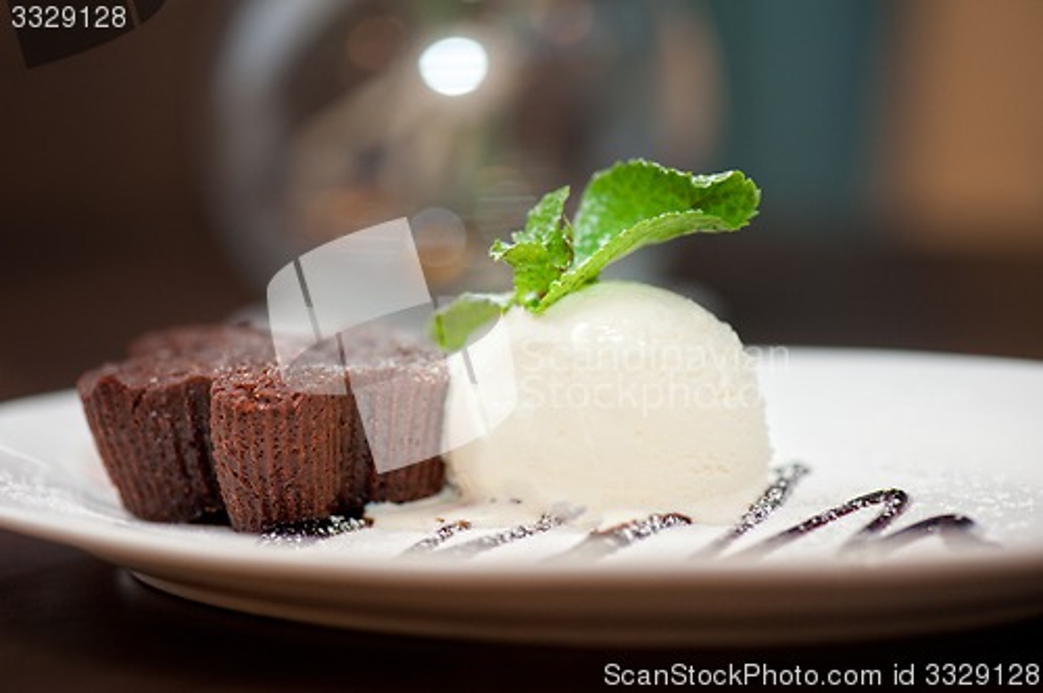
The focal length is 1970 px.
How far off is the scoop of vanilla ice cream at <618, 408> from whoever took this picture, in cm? 34.1cm.
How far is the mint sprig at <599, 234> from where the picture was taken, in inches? 14.4in.
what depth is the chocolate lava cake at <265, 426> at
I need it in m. 0.328m.
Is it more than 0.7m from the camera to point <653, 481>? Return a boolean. False
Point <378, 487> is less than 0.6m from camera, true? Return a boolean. True
